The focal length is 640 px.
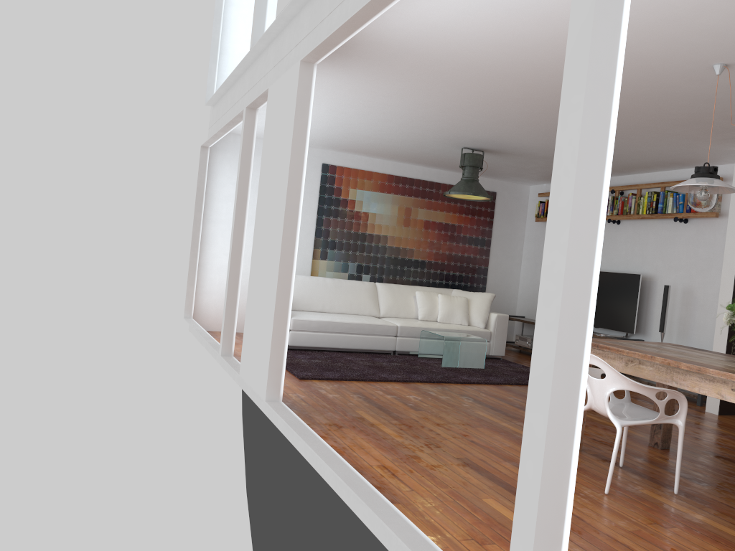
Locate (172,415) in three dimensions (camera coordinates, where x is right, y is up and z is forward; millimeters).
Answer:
(-2614, -1882, 8538)

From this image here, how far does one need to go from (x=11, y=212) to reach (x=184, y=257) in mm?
2340

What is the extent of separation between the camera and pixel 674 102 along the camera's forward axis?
4.73 m

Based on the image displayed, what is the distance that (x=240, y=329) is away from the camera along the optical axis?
8201 millimetres

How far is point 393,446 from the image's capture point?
12.5 ft

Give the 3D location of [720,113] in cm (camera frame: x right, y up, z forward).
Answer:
(272, 125, 490)

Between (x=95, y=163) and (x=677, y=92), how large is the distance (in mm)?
7070

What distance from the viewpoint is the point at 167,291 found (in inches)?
357

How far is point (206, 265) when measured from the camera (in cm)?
798

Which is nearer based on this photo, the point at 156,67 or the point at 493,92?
the point at 493,92

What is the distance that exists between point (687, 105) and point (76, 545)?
725 cm

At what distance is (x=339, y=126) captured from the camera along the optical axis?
6897mm

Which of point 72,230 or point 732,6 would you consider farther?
point 72,230

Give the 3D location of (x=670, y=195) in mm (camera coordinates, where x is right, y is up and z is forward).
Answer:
(3397, 899, 7148)

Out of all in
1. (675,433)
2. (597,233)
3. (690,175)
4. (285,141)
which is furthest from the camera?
(690,175)

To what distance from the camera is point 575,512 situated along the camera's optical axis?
3.04 meters

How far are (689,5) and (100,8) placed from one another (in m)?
7.21

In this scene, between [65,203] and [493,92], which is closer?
[493,92]

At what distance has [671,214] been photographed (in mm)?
7133

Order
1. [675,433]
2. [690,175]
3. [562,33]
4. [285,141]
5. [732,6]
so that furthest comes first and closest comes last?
[690,175] > [675,433] > [285,141] > [562,33] > [732,6]

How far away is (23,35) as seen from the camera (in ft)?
24.5

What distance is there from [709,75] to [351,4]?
94.1 inches

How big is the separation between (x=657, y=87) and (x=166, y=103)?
672cm
